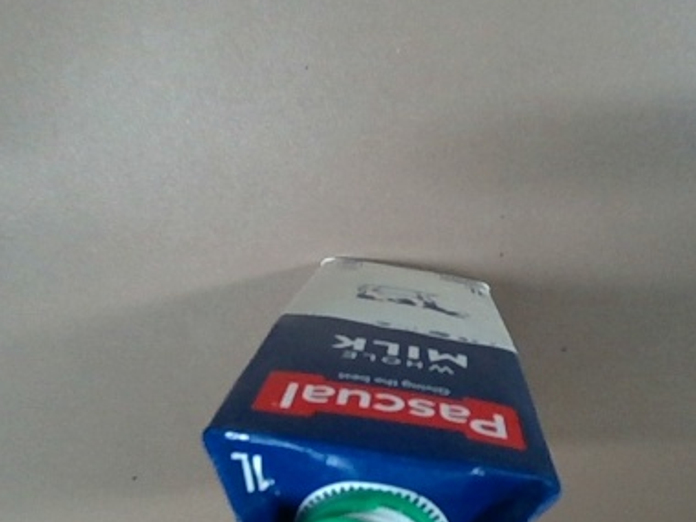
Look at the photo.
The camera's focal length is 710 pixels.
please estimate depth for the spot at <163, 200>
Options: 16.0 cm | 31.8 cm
31.8 cm
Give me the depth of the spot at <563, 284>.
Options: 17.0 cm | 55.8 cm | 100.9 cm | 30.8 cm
30.8 cm
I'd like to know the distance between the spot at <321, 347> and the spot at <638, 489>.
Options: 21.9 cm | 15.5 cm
21.9 cm
